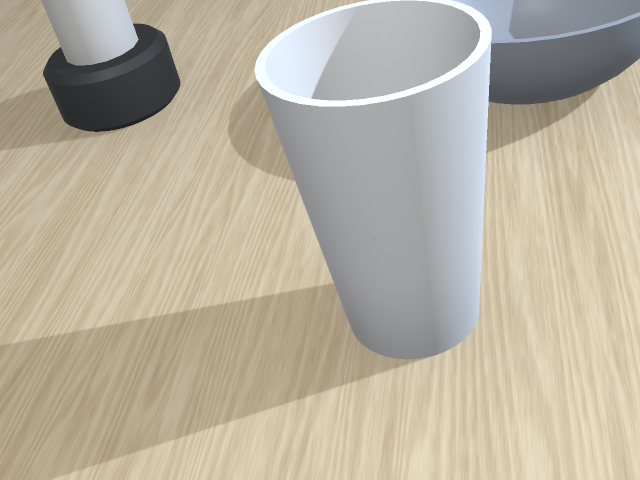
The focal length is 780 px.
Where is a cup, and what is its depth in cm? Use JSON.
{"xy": [390, 160], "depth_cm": 20.2}
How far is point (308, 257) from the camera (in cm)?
31.2
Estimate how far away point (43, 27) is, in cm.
58.7
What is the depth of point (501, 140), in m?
0.351
